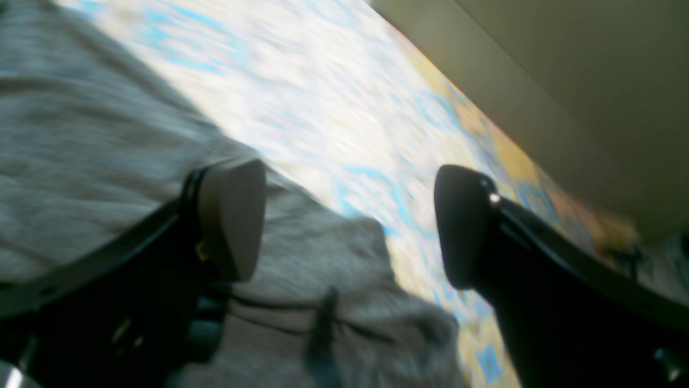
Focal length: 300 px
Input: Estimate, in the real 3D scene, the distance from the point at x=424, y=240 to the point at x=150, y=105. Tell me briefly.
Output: About 25.0 centimeters apart.
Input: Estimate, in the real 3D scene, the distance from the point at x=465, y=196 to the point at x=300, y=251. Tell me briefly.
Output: About 15.3 centimeters apart.
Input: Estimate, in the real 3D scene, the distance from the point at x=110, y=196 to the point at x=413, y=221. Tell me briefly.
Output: About 23.6 centimeters apart.
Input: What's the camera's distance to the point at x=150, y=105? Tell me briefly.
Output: Its depth is about 20.5 centimeters.
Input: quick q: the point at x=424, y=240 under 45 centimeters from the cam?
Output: Yes.
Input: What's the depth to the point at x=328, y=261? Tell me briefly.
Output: That's 22.3 centimeters.
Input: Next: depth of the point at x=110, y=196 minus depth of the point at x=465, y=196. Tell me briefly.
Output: 8.5 centimeters farther.
